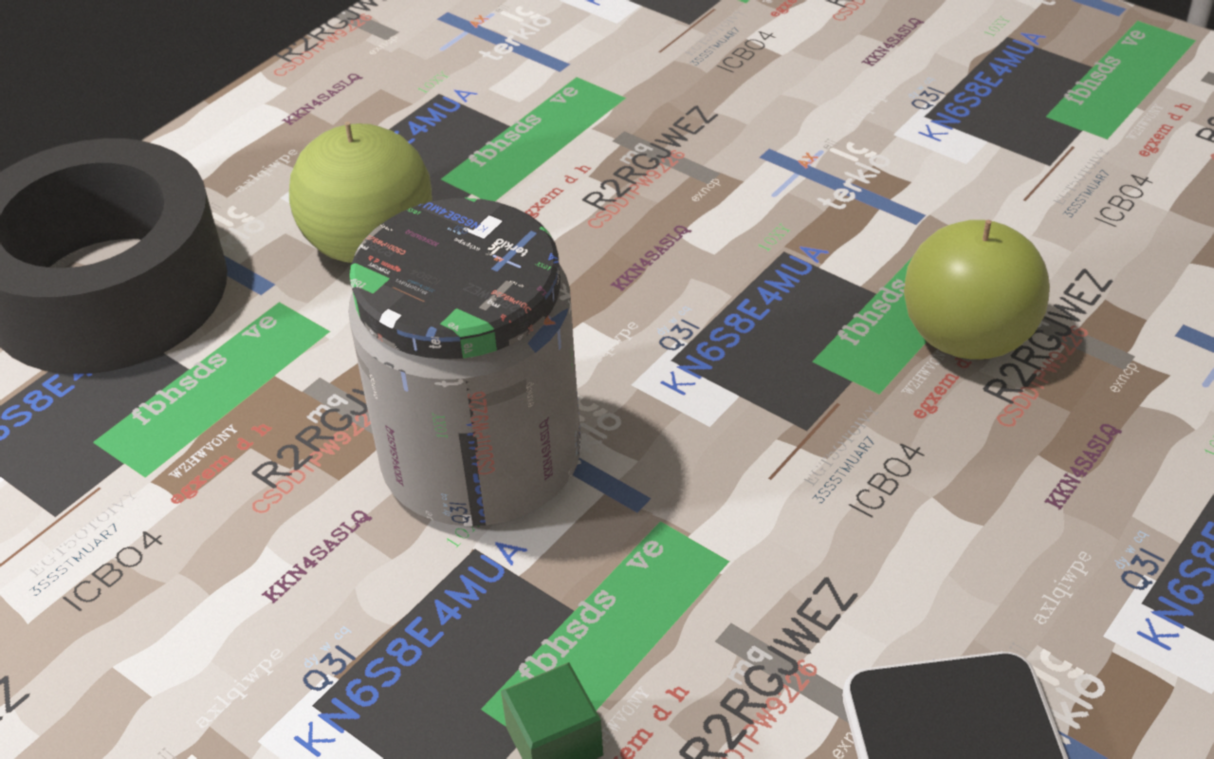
Depth-wise, of the surface at (428, 139) and the jar @ (467, 360), the nearer is the jar @ (467, 360).
Depth-wise, of the cube @ (553, 717) and the surface at (154, 294), the nearer is the cube @ (553, 717).
Depth-wise, of the surface at (564, 505) and the surface at (573, 213), the nearer is the surface at (564, 505).
Judging by eye, the surface at (1002, 492) is 64.5 cm from the camera.
The segment joining the jar @ (467, 360) and the cube @ (553, 717) has a length of 13.3 cm.
In this image, the depth of the surface at (451, 491) is roughly 62.0 cm.
The depth at the surface at (446, 328) is 56.3 cm.
From the surface at (154, 294) to the surface at (451, 491) it is 18.2 cm.
